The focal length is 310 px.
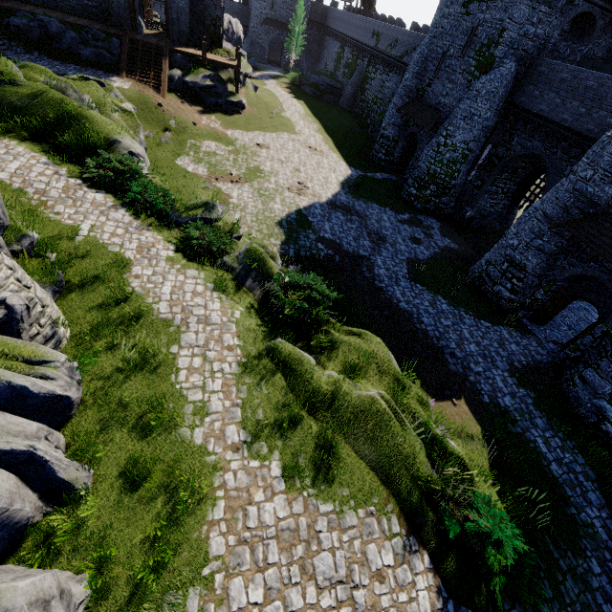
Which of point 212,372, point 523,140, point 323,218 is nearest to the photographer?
point 212,372

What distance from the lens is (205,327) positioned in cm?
907

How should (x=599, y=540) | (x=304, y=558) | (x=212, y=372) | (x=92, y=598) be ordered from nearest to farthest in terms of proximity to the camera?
(x=92, y=598), (x=304, y=558), (x=212, y=372), (x=599, y=540)

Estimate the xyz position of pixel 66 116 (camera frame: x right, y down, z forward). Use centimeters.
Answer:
(-1048, -831, 1339)

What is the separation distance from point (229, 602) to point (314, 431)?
11.3 feet

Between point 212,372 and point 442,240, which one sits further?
point 442,240

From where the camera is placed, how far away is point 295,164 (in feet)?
82.6

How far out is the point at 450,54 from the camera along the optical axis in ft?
77.3

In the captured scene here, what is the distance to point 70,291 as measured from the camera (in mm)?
8711

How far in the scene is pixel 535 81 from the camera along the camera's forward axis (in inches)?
794

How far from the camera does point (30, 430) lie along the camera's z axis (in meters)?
5.13

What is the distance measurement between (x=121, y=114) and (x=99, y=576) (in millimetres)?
23427

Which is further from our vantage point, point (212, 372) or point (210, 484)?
point (212, 372)

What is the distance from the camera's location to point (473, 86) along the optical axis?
21375 mm

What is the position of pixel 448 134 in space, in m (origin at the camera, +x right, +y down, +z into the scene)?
(10.70, -12.94, 23.06)

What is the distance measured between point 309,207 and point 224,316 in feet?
43.2

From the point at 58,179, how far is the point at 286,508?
13.7 meters

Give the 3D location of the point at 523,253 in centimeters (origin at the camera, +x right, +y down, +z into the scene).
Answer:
(1201, -288, 1689)

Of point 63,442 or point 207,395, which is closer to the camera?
point 63,442

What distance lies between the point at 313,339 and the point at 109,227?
27.0 feet

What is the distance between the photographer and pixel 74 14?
26.5 metres

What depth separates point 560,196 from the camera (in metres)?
15.3

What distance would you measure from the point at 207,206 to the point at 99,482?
10.4 m
